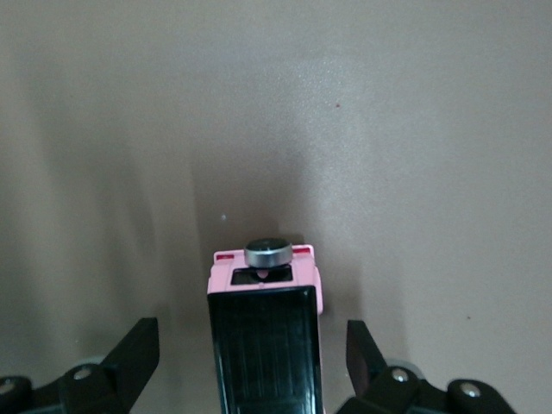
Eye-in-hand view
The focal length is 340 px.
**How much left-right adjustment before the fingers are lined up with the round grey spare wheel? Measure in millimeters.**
right by 7 mm

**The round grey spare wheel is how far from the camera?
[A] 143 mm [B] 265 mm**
[A]

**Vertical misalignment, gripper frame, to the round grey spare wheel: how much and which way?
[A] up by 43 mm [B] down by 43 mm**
[A]

